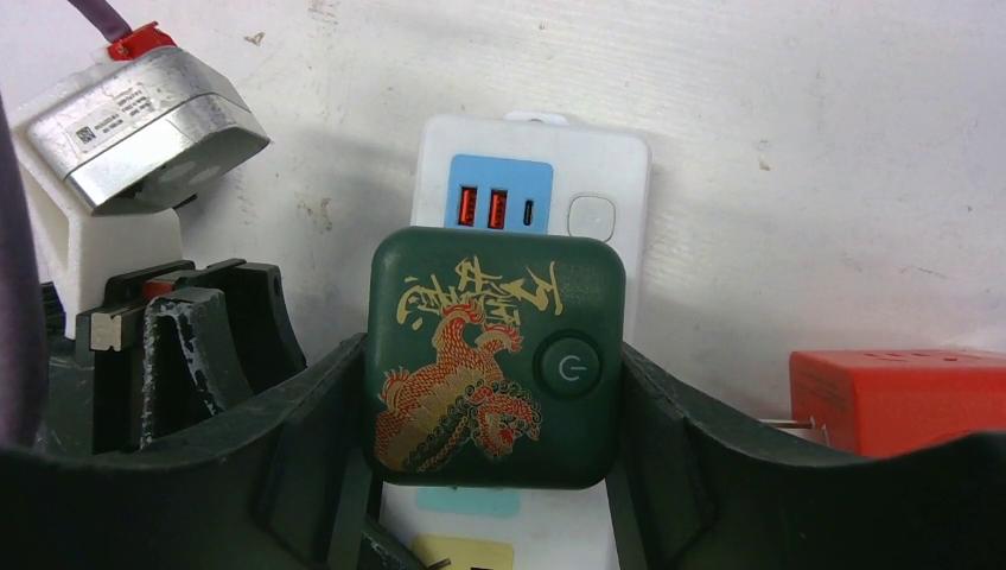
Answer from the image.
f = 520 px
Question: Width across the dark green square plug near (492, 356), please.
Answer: 5 centimeters

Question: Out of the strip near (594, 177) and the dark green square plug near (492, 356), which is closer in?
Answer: the dark green square plug

